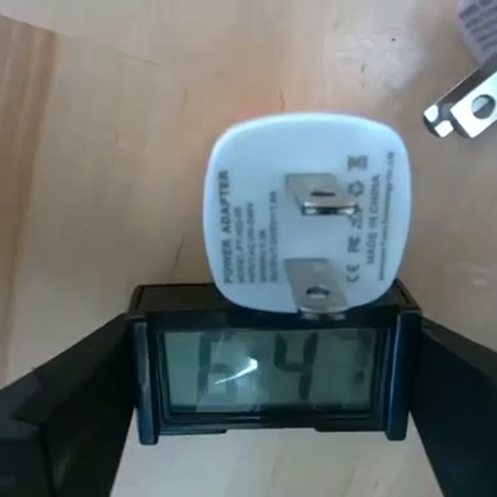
Query: I need the width of the white plug adapter.
A: 0.055 m
B: 0.102 m
C: 0.030 m
Result: C
Query: Could you figure out which of the white plug adapter and the small black digital clock is farther away?
A: the white plug adapter
B: the small black digital clock
Result: B
